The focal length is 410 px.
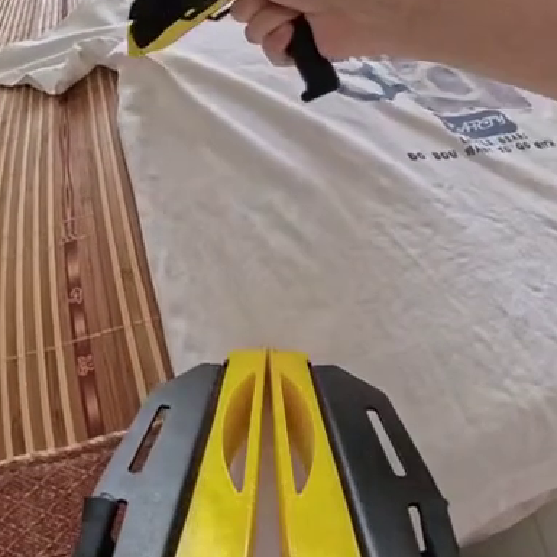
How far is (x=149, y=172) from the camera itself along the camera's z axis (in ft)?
0.894

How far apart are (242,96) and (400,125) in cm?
13.0

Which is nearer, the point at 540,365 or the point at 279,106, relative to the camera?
the point at 540,365

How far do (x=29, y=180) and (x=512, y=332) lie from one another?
34.4 centimetres

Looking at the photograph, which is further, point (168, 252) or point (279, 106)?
point (279, 106)

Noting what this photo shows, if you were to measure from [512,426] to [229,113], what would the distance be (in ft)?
0.949

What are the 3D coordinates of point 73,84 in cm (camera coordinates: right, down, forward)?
(-19.8, -19.9, 35.8)

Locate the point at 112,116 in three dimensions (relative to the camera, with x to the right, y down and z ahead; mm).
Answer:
(-137, -140, 319)

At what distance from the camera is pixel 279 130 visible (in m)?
0.302

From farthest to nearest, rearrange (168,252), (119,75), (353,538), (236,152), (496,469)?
(119,75)
(236,152)
(168,252)
(496,469)
(353,538)

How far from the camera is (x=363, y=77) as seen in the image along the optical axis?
365 millimetres

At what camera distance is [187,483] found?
74 millimetres

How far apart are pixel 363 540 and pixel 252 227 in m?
0.199

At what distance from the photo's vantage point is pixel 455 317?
0.216 m

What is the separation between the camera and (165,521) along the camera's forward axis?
2.55 inches

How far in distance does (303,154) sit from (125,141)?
0.441 ft

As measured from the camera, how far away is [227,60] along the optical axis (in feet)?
1.214

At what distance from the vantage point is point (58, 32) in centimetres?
43.9

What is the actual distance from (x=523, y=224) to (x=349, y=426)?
0.817 feet

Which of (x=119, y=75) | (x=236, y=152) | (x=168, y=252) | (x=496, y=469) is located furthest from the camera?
(x=119, y=75)

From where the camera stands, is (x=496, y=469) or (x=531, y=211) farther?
(x=531, y=211)

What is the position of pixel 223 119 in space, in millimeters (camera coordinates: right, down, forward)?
(-41, -124, 308)

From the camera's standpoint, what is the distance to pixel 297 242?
239 mm
